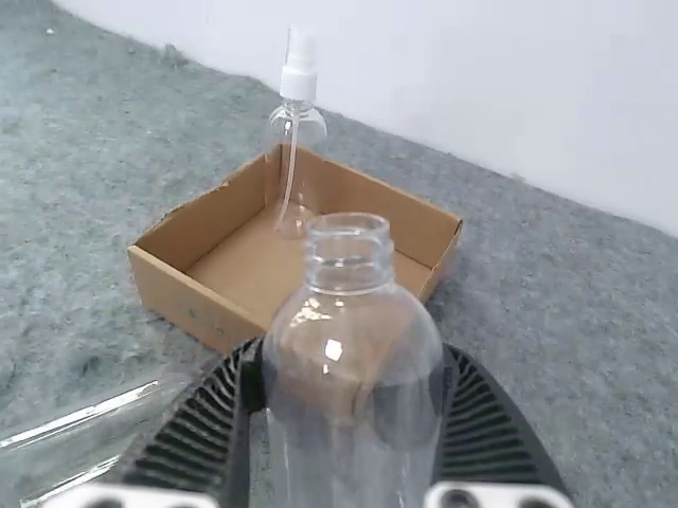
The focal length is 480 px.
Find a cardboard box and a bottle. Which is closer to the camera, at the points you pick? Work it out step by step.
Cardboard box: pixel (213, 267), depth ≈ 33.8 cm
Bottle: pixel (354, 346), depth ≈ 10.5 cm
Compare the depths: 10.5 < 33.8
Closer to the camera: bottle
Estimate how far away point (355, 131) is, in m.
0.494
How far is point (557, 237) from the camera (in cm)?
41.6
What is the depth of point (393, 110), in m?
0.486
